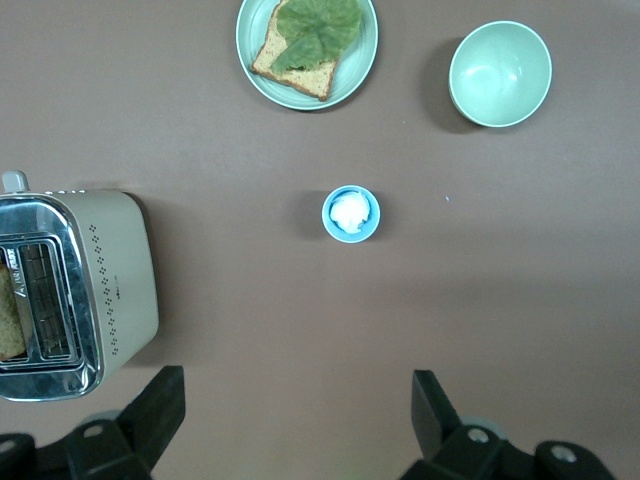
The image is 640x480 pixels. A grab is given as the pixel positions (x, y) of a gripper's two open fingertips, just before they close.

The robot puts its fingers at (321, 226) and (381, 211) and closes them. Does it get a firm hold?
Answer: Yes

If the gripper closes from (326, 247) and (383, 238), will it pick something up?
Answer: No

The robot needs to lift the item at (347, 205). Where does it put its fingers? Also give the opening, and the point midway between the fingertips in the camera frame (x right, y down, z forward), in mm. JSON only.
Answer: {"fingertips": [[324, 228], [375, 196]], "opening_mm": 90, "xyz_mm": [40, -48, 581]}

